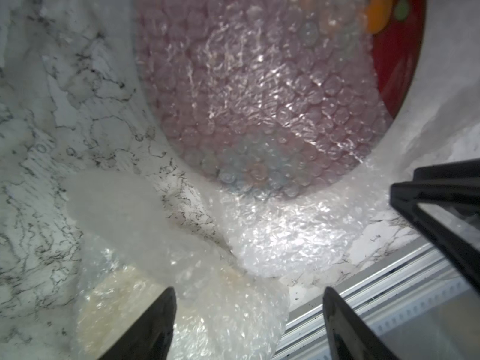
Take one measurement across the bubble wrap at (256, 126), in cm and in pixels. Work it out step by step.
True span ≈ 14.8 cm
Edges: (173, 147), (379, 96)
Apparent span = √((379 - 173)² + (147 - 96)²) = 212 px
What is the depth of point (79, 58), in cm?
10.8
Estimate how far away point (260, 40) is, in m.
0.12
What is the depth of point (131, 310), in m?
0.16
